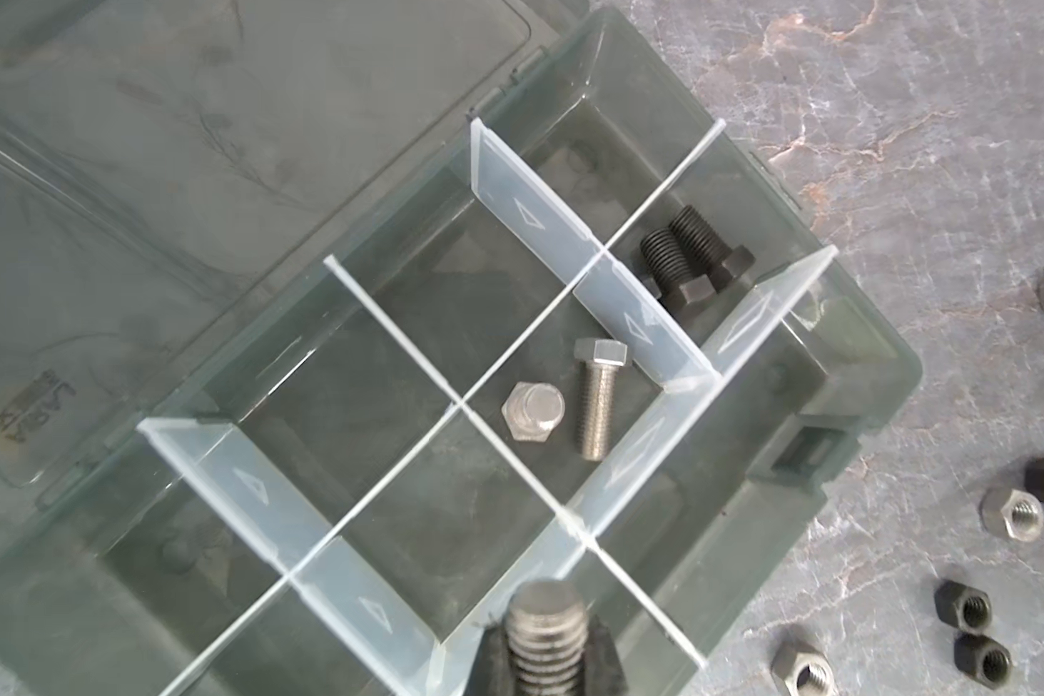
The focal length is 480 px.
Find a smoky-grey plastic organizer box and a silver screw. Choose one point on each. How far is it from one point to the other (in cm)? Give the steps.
Smoky-grey plastic organizer box: at (277, 200), depth ≈ 20.9 cm
Silver screw: at (548, 614), depth ≈ 8.1 cm
Difference in the image plane ≈ 16.1 cm
Depth difference = 20.9 - 8.1 = 12.8 cm
Distance = √(difference in the image plane² + depth difference²) = √(16.1² + 12.8²) = 20.6 cm
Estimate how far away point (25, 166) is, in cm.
19.4
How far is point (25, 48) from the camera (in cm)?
19.8
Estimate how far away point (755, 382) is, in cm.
24.0
